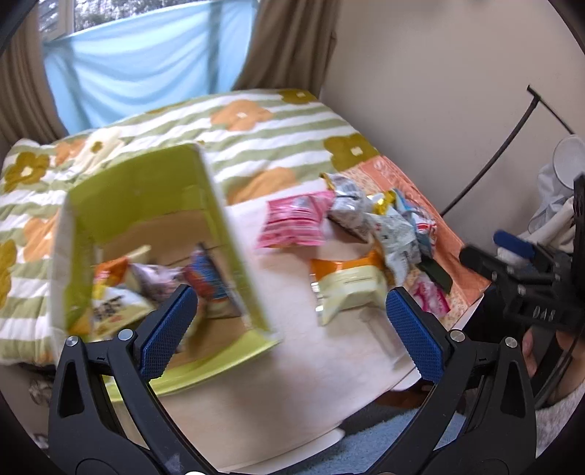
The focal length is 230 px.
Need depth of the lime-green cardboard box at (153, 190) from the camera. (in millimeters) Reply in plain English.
Seen from the camera, the lime-green cardboard box at (153, 190) lies at a depth of 334 mm.

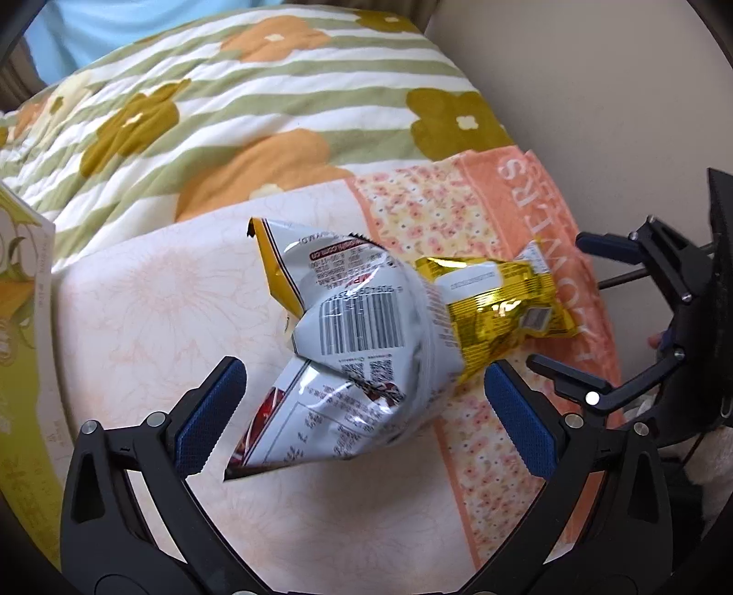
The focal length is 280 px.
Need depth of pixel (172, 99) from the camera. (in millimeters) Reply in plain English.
Seen from the camera, pixel (172, 99) lies at a depth of 398 mm.

